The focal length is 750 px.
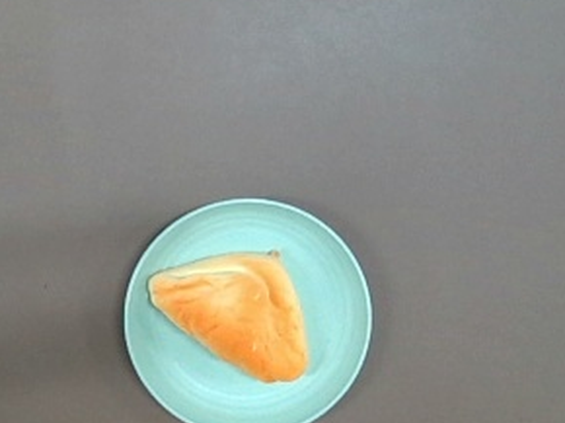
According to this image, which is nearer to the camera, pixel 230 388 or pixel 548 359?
pixel 230 388

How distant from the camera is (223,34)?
0.599 meters

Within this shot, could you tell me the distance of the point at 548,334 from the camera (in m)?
0.662

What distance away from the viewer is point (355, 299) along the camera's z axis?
626 mm

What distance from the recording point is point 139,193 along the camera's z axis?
0.607 meters

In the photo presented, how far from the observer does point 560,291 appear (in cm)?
65.8

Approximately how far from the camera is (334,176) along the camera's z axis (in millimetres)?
624

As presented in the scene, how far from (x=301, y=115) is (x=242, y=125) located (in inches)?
1.89

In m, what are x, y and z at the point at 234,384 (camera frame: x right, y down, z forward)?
(-0.041, 0.143, 0.625)

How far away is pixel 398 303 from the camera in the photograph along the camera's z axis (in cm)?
64.4

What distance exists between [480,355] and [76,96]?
0.399 meters

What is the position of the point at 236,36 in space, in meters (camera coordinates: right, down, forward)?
(-0.038, -0.141, 0.600)

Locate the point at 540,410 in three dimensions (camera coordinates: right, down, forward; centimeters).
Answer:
(21.6, 16.8, 67.0)

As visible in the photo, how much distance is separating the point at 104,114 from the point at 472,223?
31.5 cm

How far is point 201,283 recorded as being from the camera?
23.30 inches

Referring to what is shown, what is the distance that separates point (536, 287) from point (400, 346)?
12.3 centimetres

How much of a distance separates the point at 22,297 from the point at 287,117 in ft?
0.869

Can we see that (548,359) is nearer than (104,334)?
No

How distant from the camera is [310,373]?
24.81 inches
